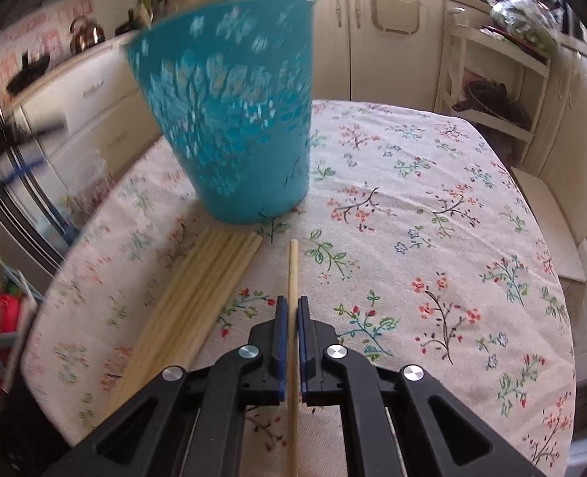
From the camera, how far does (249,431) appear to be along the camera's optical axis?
0.097 meters

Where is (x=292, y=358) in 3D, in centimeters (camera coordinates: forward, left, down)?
(10.0, 0.0, 5.4)

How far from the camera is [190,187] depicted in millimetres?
234

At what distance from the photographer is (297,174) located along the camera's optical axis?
178mm

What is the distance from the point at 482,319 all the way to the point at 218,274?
0.601ft

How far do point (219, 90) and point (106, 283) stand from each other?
0.598 feet

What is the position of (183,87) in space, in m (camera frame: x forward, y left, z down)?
(0.098, 0.056, -0.077)

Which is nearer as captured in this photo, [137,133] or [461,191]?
[461,191]

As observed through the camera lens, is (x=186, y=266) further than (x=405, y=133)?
No

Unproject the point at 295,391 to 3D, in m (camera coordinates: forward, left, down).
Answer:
(0.098, -0.001, 0.071)

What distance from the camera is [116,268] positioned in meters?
0.175

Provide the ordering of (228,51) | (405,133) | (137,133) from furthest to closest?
1. (137,133)
2. (405,133)
3. (228,51)

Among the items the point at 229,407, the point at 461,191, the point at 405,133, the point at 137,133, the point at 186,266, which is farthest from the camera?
the point at 137,133

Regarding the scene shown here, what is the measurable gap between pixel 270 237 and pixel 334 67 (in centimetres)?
96.9

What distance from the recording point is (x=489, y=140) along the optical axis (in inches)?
24.33

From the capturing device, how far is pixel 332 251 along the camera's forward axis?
168mm

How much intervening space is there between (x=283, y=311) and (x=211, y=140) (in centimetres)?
10.1

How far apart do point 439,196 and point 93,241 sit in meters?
0.355

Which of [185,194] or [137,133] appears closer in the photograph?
[185,194]

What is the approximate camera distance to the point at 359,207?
7.59 inches

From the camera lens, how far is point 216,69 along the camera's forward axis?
0.302 ft

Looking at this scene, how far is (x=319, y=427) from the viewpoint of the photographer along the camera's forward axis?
0.314ft

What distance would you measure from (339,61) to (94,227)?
39.54 inches
